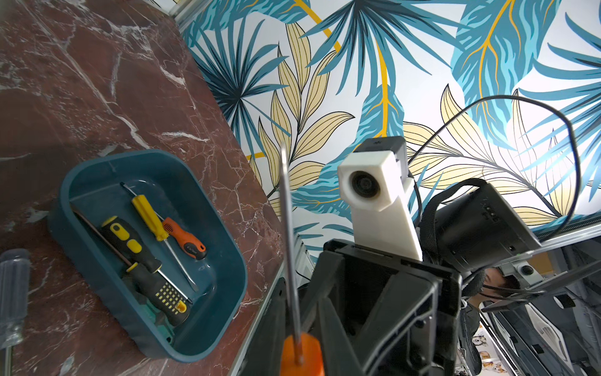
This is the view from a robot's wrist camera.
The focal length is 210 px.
Length of the teal storage box (longest side)?
Approx. 24.4 centimeters.
Say the depth of the screwdriver at pixel (x=192, y=247).
Approx. 33.5 centimeters.
